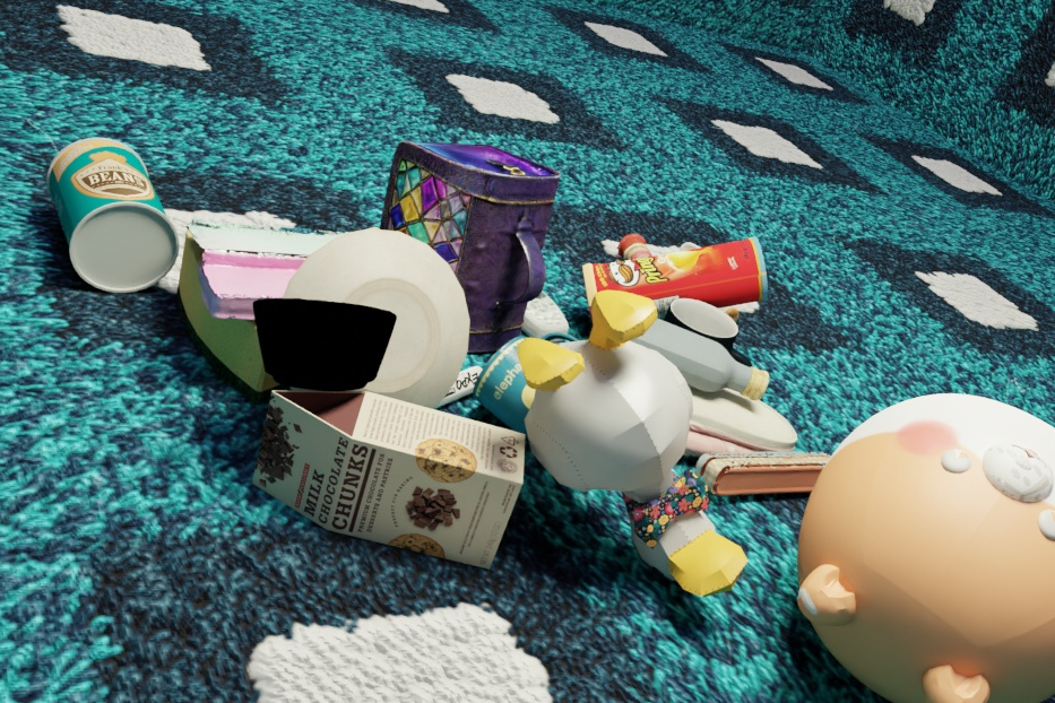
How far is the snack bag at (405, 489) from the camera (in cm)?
85.2
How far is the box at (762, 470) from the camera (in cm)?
109.3
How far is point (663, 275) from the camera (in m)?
1.22
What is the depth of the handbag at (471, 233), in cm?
116.0
